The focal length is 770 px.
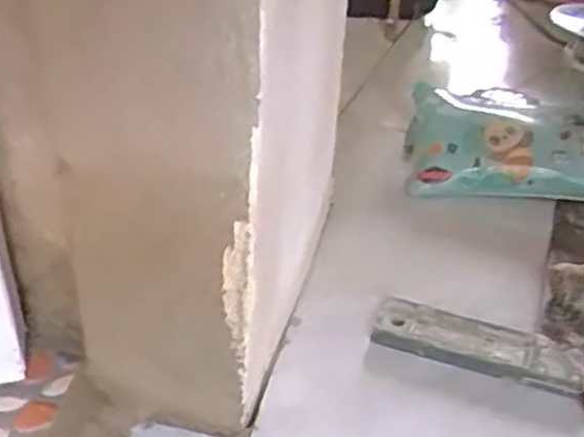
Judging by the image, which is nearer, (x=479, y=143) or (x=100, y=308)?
(x=100, y=308)

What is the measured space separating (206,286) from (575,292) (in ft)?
0.84

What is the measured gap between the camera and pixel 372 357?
0.46 meters

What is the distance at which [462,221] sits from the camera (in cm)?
58.0

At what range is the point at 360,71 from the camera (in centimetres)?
81.2

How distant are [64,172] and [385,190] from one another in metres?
0.32

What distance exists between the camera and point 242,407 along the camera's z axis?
400 mm

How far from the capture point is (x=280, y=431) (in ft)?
1.34

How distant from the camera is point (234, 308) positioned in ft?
1.17

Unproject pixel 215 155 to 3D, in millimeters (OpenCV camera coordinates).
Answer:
(-30, -25, 305)

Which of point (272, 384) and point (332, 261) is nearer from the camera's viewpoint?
point (272, 384)

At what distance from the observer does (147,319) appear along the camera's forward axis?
0.38m

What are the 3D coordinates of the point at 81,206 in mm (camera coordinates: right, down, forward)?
(-94, -5, 350)

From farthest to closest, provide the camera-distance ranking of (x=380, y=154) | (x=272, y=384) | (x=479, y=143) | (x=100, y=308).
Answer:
1. (x=380, y=154)
2. (x=479, y=143)
3. (x=272, y=384)
4. (x=100, y=308)

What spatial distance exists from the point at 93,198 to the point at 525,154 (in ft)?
1.20

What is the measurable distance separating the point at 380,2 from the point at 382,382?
54.3cm

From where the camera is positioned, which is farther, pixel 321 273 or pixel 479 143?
pixel 479 143

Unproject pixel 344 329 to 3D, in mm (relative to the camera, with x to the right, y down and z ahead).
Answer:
(33, 69, 476)

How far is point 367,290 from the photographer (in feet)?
1.66

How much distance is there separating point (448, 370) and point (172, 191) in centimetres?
21.3

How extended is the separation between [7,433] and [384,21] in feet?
2.13

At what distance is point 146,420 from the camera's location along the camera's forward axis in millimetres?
406

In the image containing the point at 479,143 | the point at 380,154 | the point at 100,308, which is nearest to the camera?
the point at 100,308
